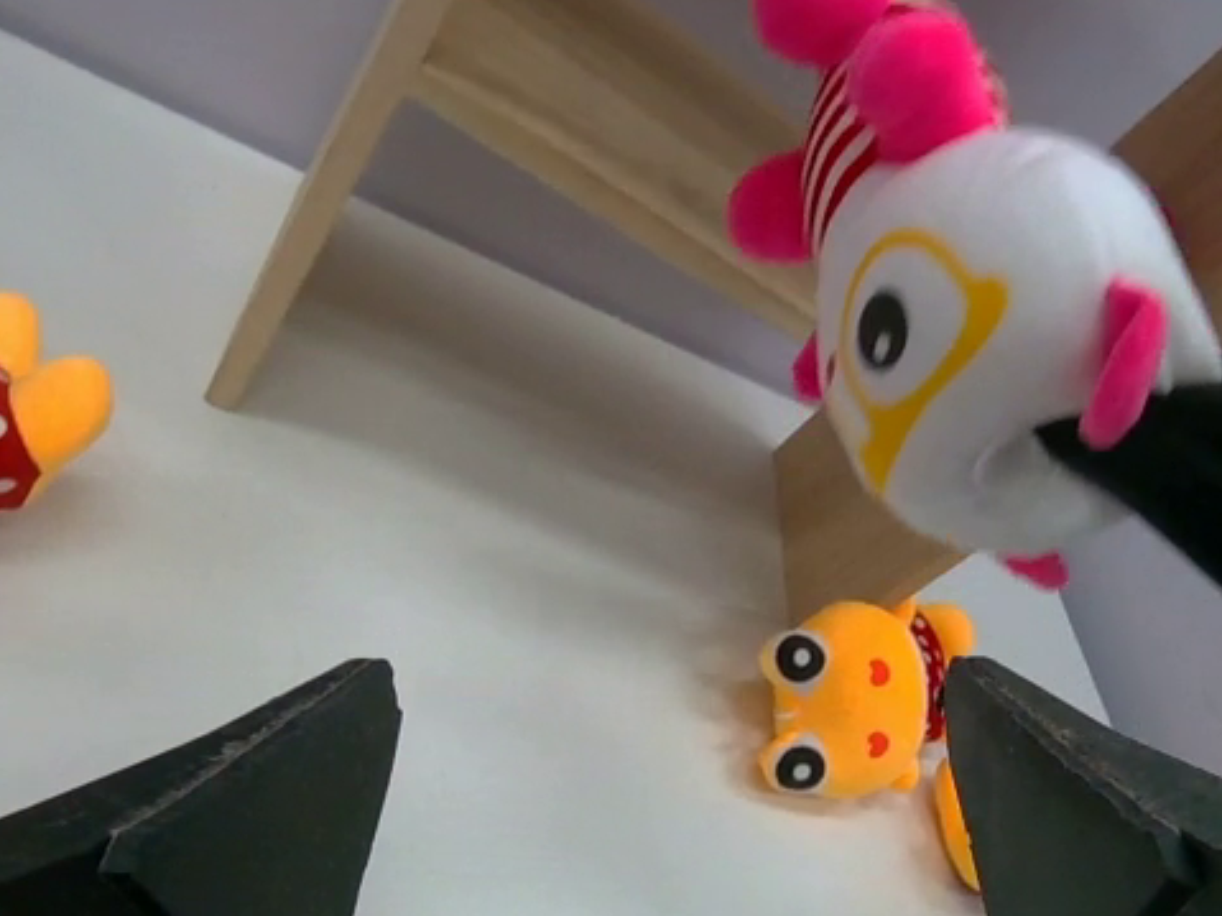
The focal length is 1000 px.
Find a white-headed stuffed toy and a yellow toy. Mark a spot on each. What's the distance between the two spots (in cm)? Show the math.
White-headed stuffed toy: pixel (1003, 292), depth ≈ 23.5 cm
Yellow toy: pixel (858, 679), depth ≈ 56.2 cm
Offset across the image ≈ 12.9 cm
Depth offset = 56.2 − 23.5 = 32.7 cm
Total distance = √(offset across the image² + depth offset²) = √(12.9² + 32.7²) = 35.2 cm
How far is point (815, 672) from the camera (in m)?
0.565
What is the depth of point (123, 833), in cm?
8.3
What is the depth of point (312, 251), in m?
0.422
